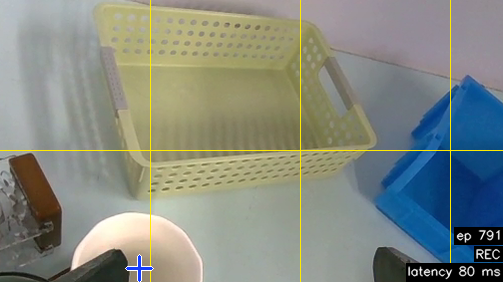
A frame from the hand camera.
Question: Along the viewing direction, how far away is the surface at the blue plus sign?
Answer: 29.7 centimetres.

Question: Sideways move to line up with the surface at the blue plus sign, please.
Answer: Left by 7.7 centimetres.

